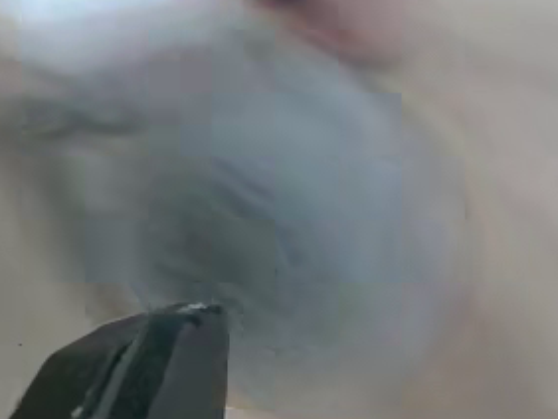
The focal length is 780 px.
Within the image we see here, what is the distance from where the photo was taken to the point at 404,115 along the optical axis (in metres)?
0.355

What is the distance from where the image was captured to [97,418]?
0.069 metres

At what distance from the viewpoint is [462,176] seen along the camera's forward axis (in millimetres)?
328

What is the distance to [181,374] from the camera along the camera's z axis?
82 mm

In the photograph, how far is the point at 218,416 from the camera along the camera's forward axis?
98mm
